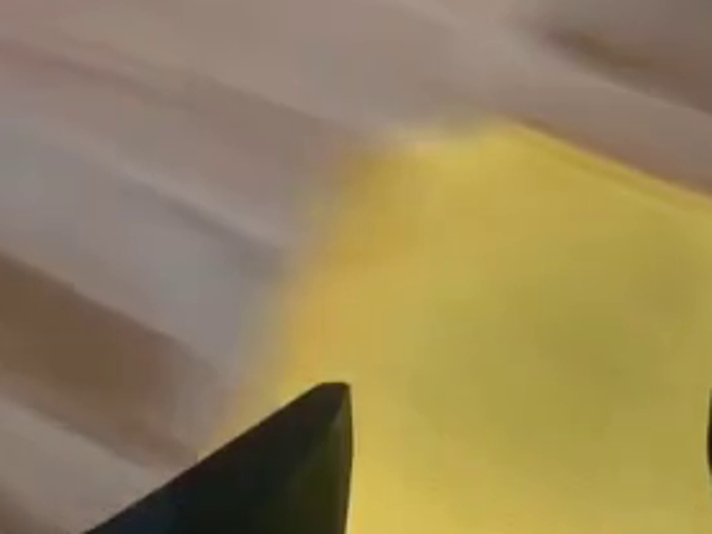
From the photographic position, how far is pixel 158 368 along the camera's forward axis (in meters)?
0.29

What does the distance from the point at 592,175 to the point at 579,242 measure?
2.2cm

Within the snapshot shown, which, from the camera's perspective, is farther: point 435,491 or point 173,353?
point 173,353

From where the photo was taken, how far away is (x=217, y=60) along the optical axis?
30.4 cm

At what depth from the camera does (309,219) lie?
0.28 metres

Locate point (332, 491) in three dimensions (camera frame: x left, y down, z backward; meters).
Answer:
(0.002, 0.025, -0.093)

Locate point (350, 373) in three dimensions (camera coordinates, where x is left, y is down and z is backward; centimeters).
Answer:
(0.1, 3.4, -27.0)

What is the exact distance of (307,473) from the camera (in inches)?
3.27

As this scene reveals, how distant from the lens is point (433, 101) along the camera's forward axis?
276mm

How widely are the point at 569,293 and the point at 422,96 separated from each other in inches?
3.25

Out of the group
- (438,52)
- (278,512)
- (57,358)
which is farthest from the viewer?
(57,358)

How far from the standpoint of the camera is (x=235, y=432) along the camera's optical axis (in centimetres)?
27.9

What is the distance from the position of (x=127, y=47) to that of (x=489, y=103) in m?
0.14

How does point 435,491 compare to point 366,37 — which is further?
point 366,37

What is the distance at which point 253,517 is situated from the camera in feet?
0.23

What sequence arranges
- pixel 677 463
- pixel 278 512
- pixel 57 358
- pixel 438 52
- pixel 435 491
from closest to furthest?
pixel 278 512, pixel 677 463, pixel 435 491, pixel 438 52, pixel 57 358

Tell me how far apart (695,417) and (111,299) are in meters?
0.20

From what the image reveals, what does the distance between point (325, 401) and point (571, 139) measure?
0.607 feet

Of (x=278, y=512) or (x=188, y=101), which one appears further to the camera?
(x=188, y=101)

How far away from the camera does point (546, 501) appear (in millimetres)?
244

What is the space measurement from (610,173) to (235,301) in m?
0.13

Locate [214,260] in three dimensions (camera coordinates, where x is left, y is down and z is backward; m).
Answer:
(0.047, -0.002, -0.292)

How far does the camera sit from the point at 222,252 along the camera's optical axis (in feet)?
0.96
